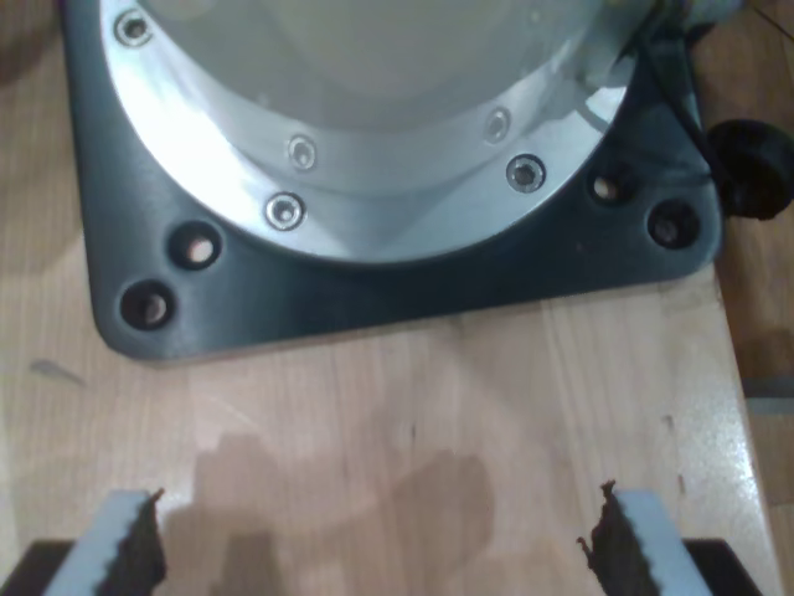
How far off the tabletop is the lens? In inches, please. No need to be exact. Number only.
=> 7
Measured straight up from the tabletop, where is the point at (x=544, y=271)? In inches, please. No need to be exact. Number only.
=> 0
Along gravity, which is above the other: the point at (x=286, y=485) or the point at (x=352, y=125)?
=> point at (x=352, y=125)
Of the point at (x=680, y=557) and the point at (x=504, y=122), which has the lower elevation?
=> point at (x=504, y=122)
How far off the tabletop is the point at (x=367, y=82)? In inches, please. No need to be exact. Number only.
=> 2
